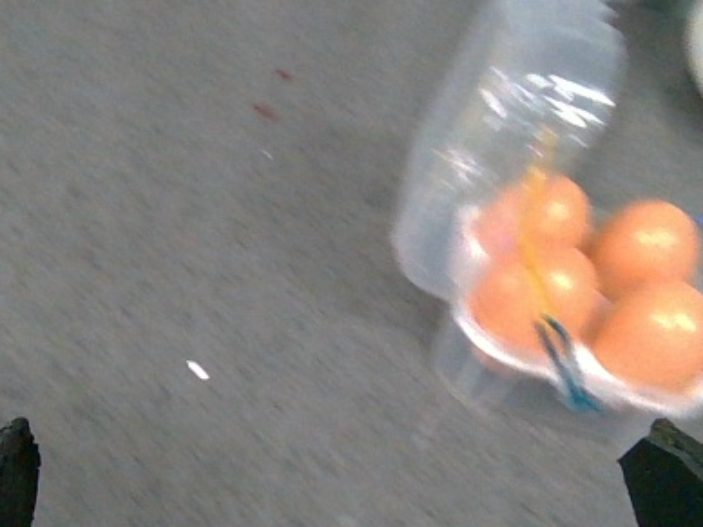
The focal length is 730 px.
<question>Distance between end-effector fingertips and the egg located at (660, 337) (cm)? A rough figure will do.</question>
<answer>The gap is 19 cm.</answer>
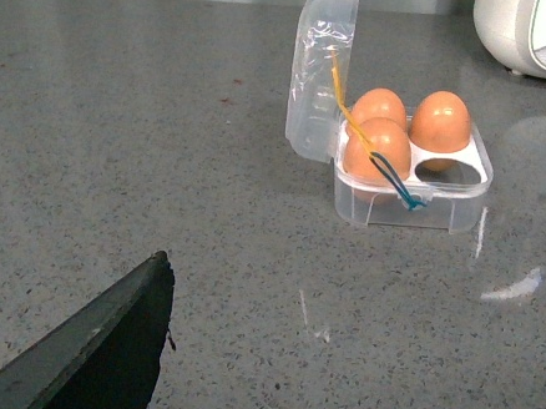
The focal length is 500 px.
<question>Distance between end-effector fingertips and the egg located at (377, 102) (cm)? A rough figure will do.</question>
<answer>The gap is 24 cm.</answer>
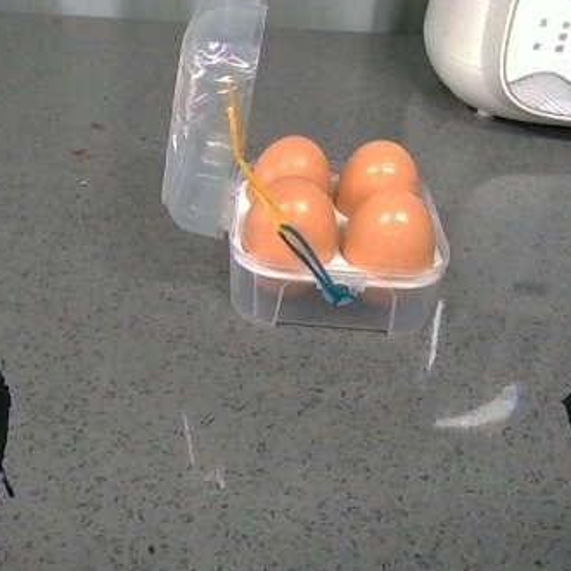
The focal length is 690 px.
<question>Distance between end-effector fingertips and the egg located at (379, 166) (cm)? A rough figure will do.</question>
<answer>The gap is 24 cm.</answer>
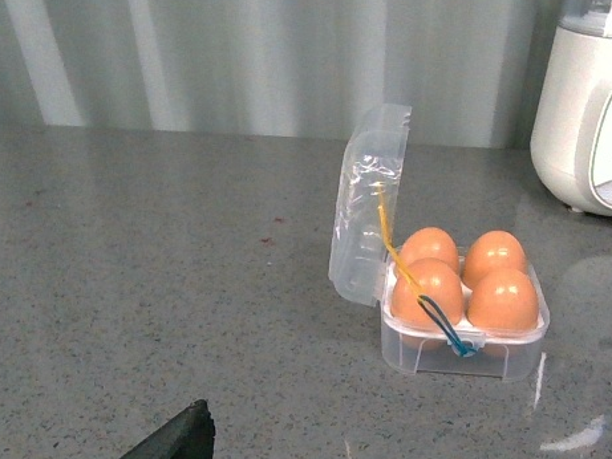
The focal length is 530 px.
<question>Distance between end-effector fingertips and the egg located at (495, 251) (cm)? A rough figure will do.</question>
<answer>The gap is 24 cm.</answer>
